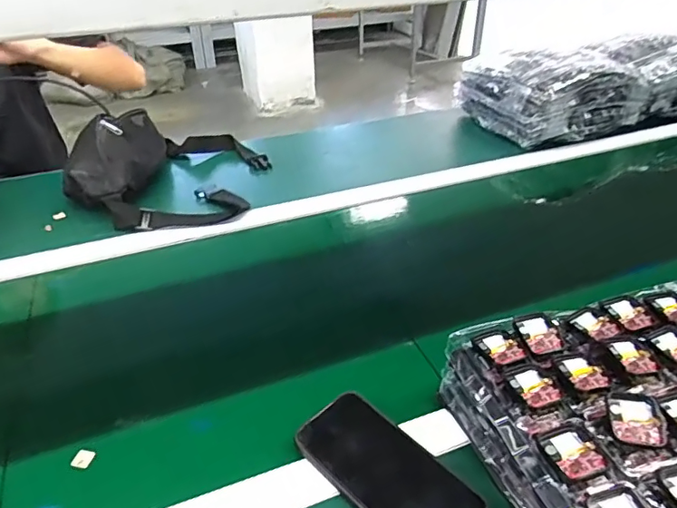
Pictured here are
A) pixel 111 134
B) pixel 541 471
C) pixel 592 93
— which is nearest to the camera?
pixel 541 471

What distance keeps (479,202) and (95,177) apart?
72.4cm

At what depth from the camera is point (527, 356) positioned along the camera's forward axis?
1.458 ft

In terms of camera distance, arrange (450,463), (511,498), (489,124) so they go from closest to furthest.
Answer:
(511,498)
(450,463)
(489,124)

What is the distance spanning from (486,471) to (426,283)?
0.77 metres

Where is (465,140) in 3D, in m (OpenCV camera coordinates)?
(0.289, -0.259, 1.173)

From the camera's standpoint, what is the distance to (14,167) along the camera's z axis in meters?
1.13

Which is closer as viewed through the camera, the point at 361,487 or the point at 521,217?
the point at 361,487

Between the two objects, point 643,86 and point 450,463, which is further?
point 643,86

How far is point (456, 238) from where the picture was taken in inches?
44.27

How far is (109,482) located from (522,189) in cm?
85.6

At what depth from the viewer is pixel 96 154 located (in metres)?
0.81

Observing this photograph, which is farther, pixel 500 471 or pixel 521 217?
pixel 521 217

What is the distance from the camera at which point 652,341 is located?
1.479 ft

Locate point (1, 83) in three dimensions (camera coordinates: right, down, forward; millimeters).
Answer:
(-694, -352, 1064)

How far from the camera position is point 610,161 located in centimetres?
101.6

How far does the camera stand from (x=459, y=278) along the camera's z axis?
1163mm

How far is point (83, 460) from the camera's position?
1.524 ft

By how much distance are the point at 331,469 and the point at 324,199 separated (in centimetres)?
47.6

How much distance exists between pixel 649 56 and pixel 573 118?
0.30m

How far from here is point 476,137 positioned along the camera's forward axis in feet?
3.73

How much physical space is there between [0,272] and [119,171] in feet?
0.71

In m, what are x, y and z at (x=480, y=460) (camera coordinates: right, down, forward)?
(0.121, 0.175, 0.436)
